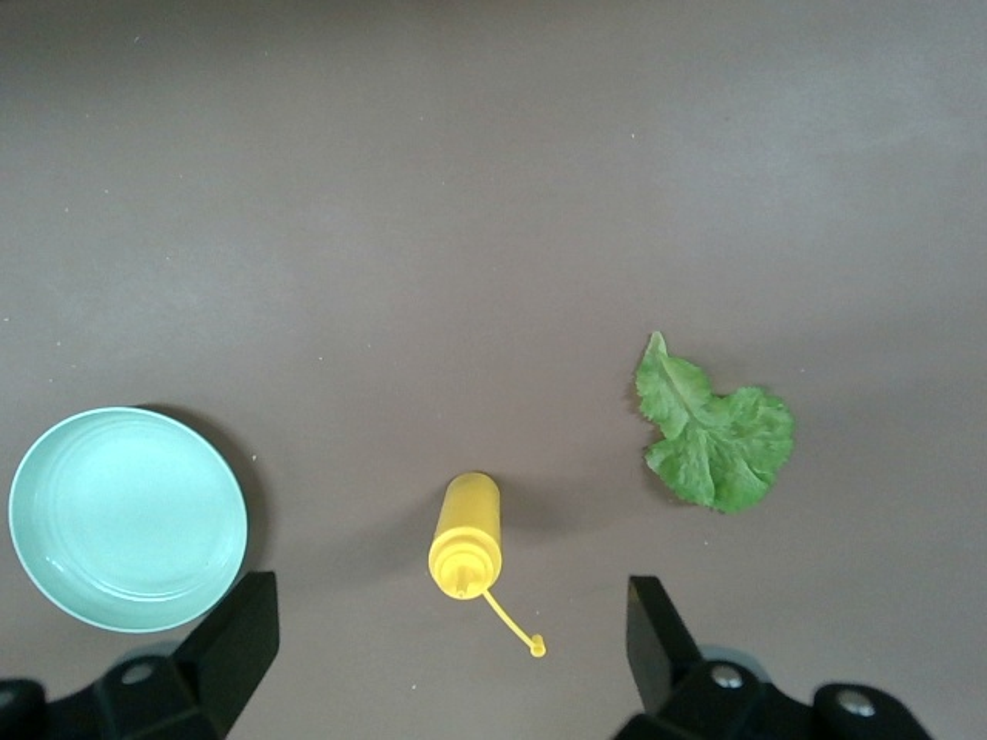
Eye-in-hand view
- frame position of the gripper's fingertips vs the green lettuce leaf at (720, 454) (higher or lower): lower
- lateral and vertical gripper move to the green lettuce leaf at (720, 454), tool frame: right 21 cm; down 5 cm
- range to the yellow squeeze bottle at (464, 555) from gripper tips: 22 cm
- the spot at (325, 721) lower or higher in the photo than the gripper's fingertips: lower
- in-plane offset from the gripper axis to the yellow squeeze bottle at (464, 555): left 1 cm; down 8 cm
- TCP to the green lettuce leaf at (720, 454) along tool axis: 34 cm
